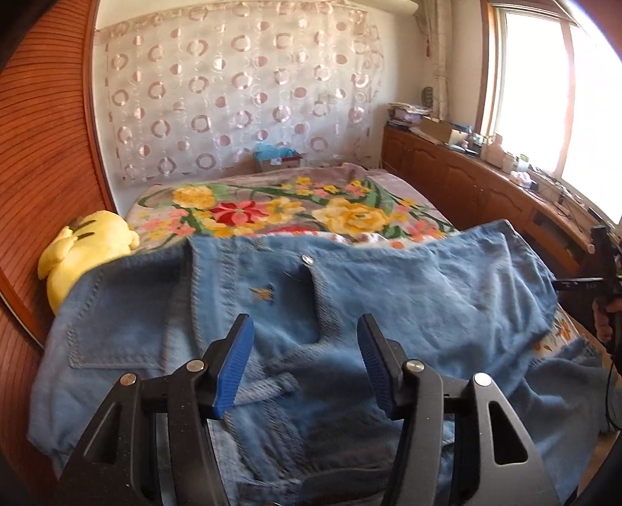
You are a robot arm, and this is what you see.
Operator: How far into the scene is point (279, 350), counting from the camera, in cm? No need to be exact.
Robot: ~17 cm
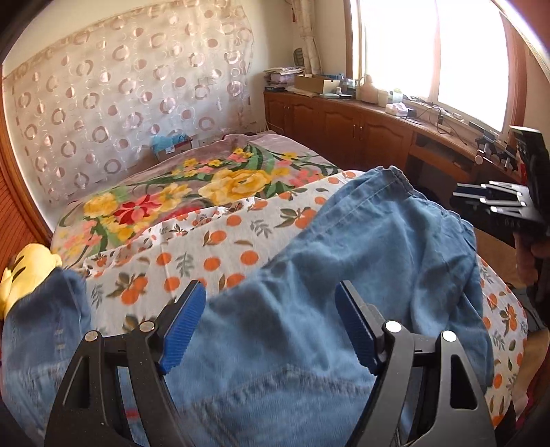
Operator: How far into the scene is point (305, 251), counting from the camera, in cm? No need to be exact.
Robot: ~21 cm
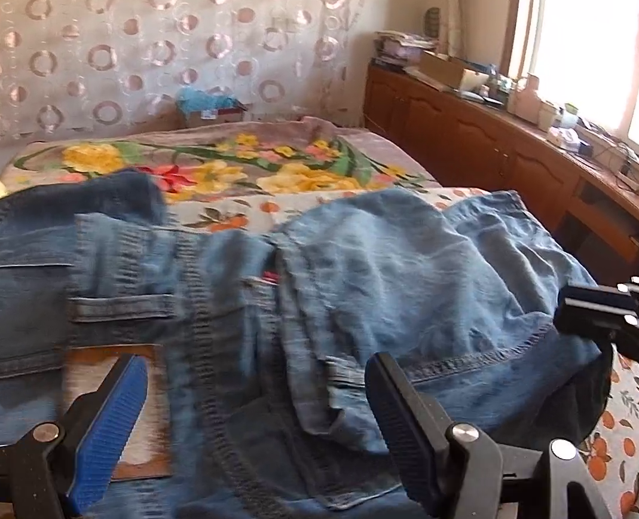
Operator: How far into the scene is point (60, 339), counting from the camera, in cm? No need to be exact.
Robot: ~16 cm
